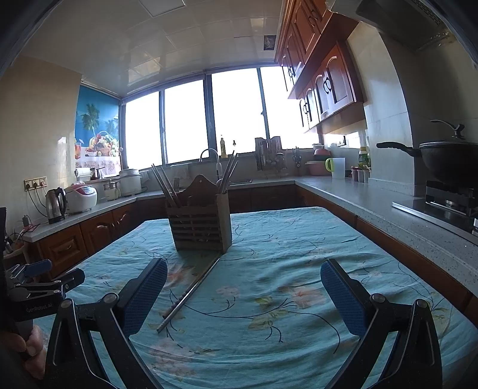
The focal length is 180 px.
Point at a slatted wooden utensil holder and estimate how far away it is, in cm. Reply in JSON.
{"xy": [200, 224], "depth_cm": 41.9}
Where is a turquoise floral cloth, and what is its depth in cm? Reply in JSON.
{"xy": [261, 323], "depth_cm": 19.9}
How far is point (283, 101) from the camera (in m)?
1.944
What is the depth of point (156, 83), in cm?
193.3
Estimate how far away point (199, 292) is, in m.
0.277
